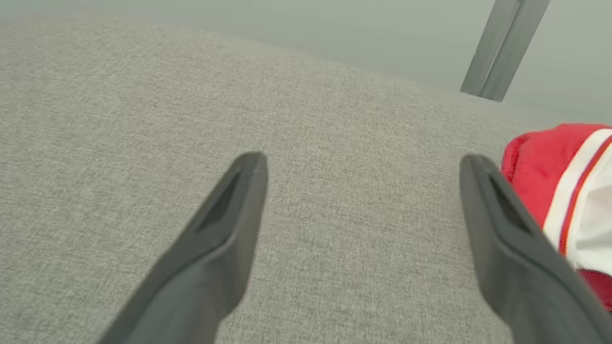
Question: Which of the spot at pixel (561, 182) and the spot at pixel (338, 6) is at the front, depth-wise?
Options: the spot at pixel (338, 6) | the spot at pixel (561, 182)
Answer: the spot at pixel (561, 182)

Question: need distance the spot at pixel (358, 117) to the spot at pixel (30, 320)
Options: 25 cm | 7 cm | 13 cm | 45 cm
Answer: 25 cm

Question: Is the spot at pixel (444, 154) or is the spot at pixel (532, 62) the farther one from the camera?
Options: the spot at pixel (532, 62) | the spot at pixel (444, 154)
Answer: the spot at pixel (532, 62)

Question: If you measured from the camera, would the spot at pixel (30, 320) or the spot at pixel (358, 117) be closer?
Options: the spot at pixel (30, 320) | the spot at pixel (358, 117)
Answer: the spot at pixel (30, 320)

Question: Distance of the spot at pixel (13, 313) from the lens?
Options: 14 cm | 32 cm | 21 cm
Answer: 21 cm

